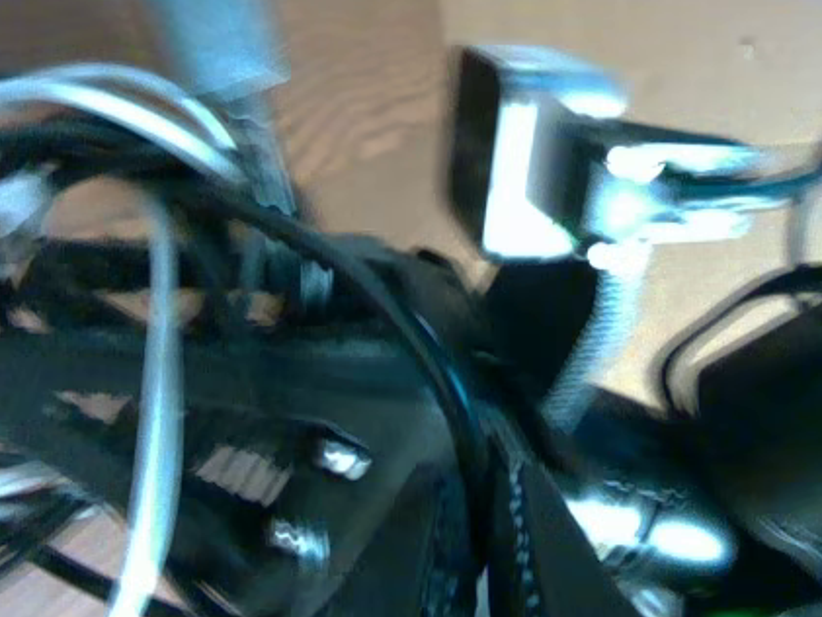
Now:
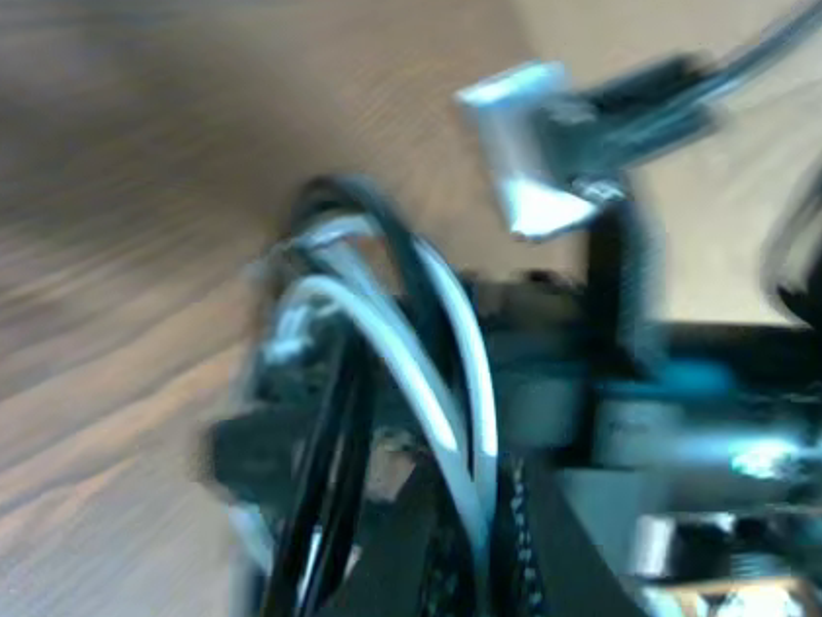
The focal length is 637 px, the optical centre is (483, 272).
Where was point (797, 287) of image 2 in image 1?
moved
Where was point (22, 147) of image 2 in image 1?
out of view
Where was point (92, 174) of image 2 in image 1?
out of view
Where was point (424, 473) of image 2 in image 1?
on the gripper
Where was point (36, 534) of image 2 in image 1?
out of view
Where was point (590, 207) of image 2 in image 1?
moved
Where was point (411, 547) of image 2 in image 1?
on the gripper
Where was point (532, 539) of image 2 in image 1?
on the gripper
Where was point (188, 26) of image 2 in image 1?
out of view
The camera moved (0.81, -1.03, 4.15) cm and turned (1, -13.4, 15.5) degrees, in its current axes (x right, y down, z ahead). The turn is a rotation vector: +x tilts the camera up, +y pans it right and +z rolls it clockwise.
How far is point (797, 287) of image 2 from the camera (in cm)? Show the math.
Match in image 1: it moved, so can't triangulate
Depth ≈ 17.6 cm
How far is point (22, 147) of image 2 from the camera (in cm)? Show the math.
Match in image 1: out of view, so can't triangulate
Depth ≈ 27.8 cm
